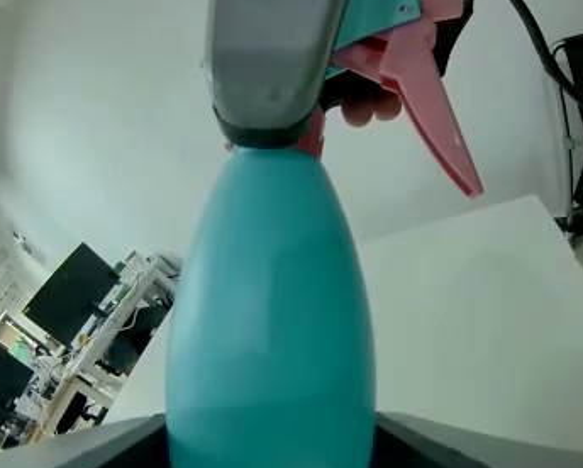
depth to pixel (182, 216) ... 142.7 centimeters
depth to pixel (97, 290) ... 134.2 centimeters
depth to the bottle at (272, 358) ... 5.3 centimeters
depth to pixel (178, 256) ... 168.5 centimeters
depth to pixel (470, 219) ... 28.5 centimeters
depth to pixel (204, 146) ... 111.8 centimeters
